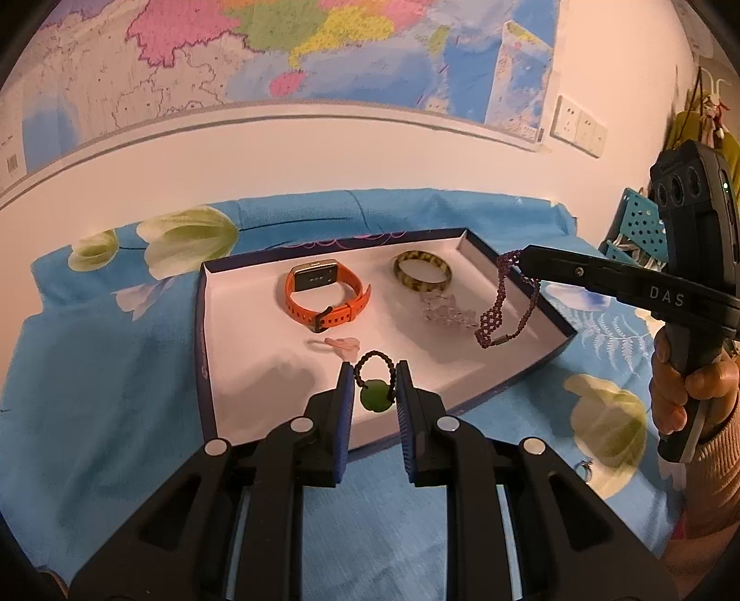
Q1. The surface at (498,86) or the white-lined box located at (259,407), farther from camera?
1. the white-lined box located at (259,407)
2. the surface at (498,86)
A1. 2

Q2. The surface at (532,171) or the surface at (422,279), farther from camera?
1. the surface at (422,279)
2. the surface at (532,171)
A2. 2

Q3. The surface at (177,300) or the surface at (422,233), farther from camera?
1. the surface at (422,233)
2. the surface at (177,300)
A3. 1

Q4. What's the depth of the surface at (255,140) in this frame?
1. 49 cm
2. 25 cm
A4. 2

Q5. Is the surface at (214,242) less than 12 cm out from the lens?
1. Yes
2. No
A5. 2

Q6. Give the 3D distance separating the white-lined box located at (259,407) and the surface at (177,300).
1. 8 cm
2. 13 cm
3. 5 cm
A6. 2

